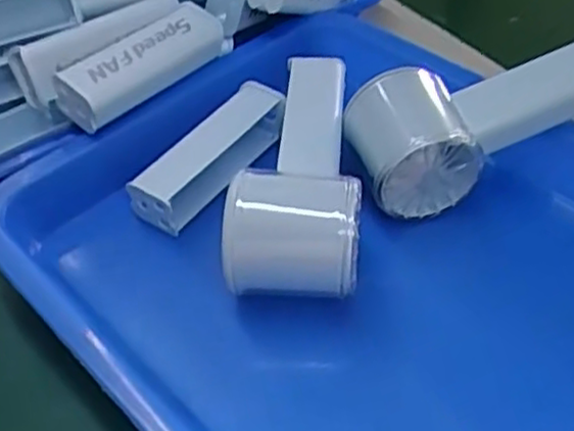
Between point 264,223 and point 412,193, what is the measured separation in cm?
8.6

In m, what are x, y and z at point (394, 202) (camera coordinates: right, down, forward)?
(0.053, -0.006, 0.368)

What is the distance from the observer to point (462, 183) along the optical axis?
14.65 inches

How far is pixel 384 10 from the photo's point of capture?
0.54 metres

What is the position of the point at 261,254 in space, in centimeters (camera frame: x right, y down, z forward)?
(-1.1, 1.8, 33.3)

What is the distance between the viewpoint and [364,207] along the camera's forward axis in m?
0.37

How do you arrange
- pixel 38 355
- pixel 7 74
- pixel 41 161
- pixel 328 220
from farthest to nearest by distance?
pixel 7 74 → pixel 41 161 → pixel 38 355 → pixel 328 220

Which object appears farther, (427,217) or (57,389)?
(427,217)

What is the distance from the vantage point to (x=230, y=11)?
0.46 metres

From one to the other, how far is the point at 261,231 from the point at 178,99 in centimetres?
13.3

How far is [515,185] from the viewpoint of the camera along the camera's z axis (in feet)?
1.23

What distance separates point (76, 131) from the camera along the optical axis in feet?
1.36

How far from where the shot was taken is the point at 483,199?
14.85 inches

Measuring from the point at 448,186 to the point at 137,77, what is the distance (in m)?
0.18

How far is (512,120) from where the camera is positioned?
1.211 ft

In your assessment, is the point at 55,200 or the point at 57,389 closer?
the point at 57,389

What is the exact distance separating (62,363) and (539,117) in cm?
26.2

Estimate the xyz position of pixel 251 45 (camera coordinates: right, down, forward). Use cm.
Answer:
(-2.2, -10.5, 45.9)

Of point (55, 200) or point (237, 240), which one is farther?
point (55, 200)

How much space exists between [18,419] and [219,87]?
21.3cm

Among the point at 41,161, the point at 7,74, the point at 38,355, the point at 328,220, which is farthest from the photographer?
the point at 7,74

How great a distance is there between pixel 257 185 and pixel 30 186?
12.8 centimetres

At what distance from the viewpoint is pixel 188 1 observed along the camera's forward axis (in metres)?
0.44
